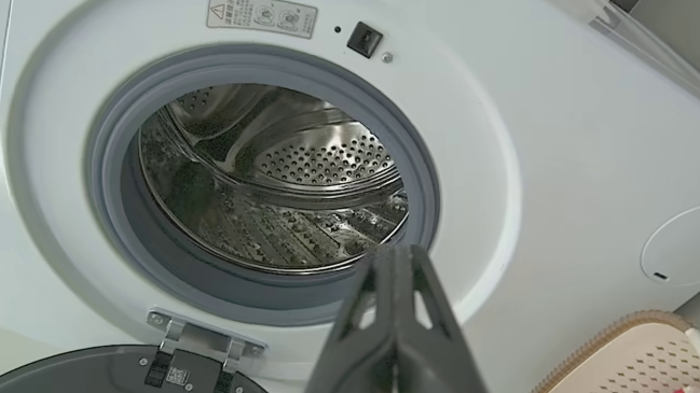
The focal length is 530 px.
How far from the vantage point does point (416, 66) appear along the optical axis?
0.439 meters

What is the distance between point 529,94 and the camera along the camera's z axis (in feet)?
1.399

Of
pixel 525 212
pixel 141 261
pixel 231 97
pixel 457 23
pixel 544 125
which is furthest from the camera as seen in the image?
pixel 231 97

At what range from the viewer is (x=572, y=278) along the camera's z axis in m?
0.547

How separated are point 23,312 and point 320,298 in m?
0.338

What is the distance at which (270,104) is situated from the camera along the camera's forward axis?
0.874 meters

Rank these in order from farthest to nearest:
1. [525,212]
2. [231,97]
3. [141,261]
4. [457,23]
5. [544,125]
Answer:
[231,97] → [141,261] → [525,212] → [544,125] → [457,23]

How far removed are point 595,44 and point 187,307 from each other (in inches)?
19.97

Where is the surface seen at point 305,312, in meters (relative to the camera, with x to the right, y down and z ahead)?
(-0.054, 0.140, 0.640)

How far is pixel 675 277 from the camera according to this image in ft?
1.779

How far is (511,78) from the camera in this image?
419 millimetres

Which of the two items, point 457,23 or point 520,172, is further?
point 520,172

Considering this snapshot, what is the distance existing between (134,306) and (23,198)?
17.1 cm

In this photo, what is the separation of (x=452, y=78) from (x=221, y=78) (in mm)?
190

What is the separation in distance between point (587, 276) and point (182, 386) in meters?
0.461

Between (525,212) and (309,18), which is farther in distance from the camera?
(525,212)

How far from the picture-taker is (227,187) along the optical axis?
0.953 m

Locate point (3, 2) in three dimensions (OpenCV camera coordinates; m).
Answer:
(-0.259, -0.145, 0.420)

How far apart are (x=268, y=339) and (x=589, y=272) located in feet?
1.263

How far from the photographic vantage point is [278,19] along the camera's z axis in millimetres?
425

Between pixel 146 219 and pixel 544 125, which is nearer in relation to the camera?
pixel 544 125

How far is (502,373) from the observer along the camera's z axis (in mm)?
646

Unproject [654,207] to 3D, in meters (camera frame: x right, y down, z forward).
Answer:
(0.289, 0.010, 0.489)
